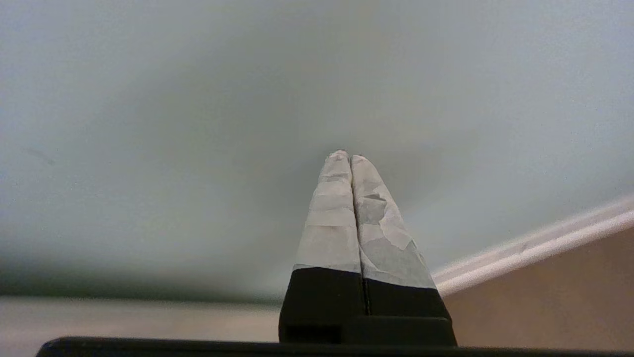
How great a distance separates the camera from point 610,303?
771 millimetres

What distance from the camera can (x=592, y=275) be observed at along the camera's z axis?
2.640 feet

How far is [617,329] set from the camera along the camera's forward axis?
74.7cm

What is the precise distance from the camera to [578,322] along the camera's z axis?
0.77 metres

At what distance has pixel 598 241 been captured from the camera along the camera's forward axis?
2.749 feet

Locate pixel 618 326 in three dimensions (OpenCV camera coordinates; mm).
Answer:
(723, 353, 750)

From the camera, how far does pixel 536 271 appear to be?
0.83m

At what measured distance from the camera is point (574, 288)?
31.55 inches

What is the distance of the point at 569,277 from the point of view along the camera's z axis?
0.81 metres

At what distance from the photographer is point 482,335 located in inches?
31.32
